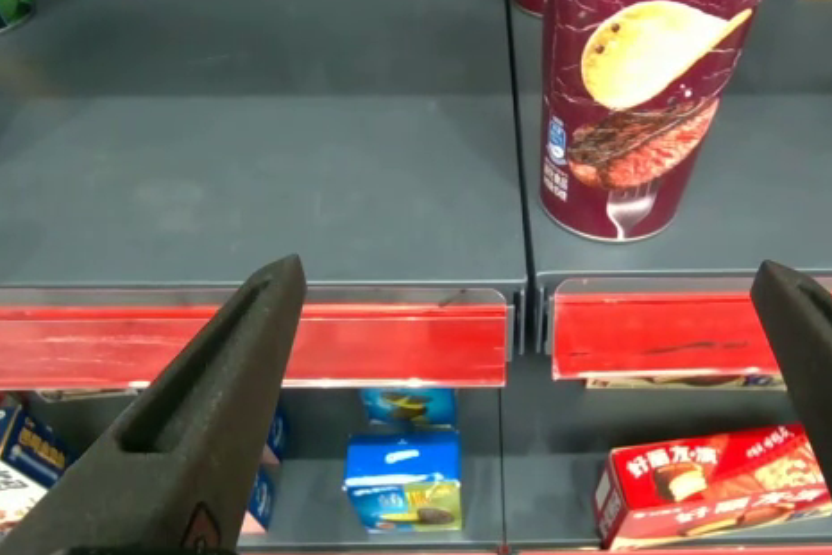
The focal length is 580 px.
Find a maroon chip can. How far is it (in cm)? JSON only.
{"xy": [646, 29], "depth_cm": 18.3}
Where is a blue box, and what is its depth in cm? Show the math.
Position in the image: (399, 482)
Edges: (344, 484), (458, 480)
Apparent size = √((458 - 344)² + (484 - 480)²) = 114 px
Actual size ≈ 8.9 cm
Depth = focal length · actual size / apparent size = 580 · 8.9 / 114 = 45.3 cm
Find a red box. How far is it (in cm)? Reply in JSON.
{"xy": [686, 489], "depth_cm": 47.0}
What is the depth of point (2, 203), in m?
0.277
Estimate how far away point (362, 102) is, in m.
0.318
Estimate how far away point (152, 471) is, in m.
0.072
